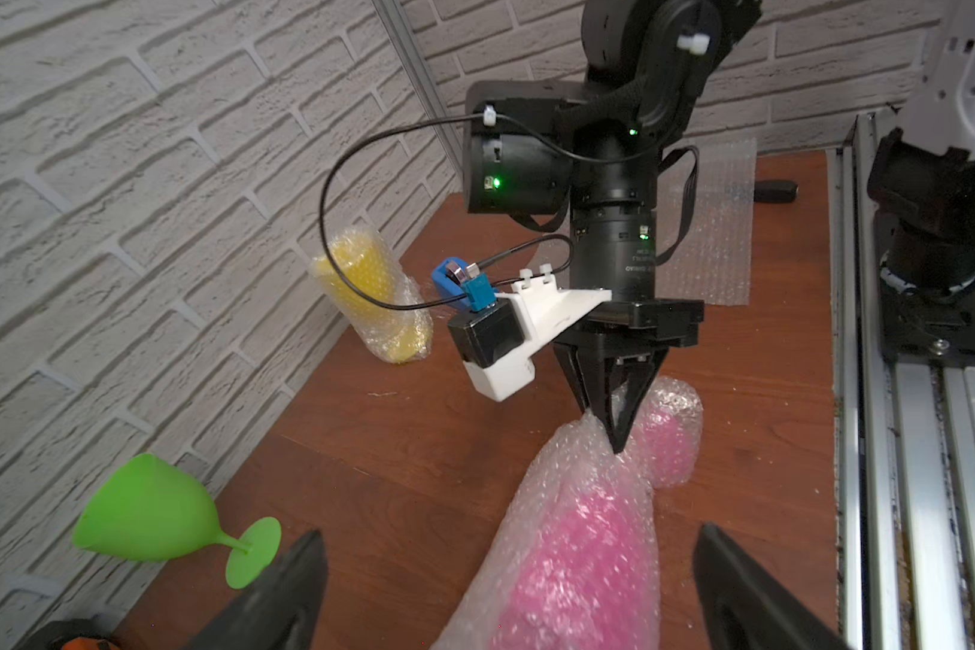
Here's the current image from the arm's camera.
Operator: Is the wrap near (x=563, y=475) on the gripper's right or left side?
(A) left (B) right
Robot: B
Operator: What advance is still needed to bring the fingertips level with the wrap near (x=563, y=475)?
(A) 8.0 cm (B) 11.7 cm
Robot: B
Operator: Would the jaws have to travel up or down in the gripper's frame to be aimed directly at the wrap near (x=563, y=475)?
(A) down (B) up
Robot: A
